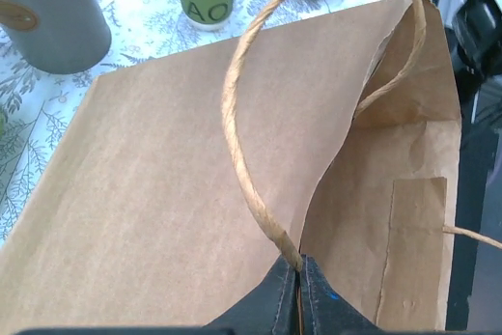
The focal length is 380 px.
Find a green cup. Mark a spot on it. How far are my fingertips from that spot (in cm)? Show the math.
Where the fingertips would meet: pixel (297, 263), depth ≈ 14.9 cm
Green cup: pixel (207, 2), depth ≈ 44.9 cm
Forward = object depth − fingertip depth = 44.9 − 14.9 = 30.0 cm
Right of the fingertips ≈ -11.2 cm
Down from the fingertips ≈ -27.6 cm
Straight-line distance = √(forward² + right² + down²) = √(30.0² + (-11.2)² + (-27.6)²) = 42.3 cm
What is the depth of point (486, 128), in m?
0.53
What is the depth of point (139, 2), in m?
0.50
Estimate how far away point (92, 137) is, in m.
0.30
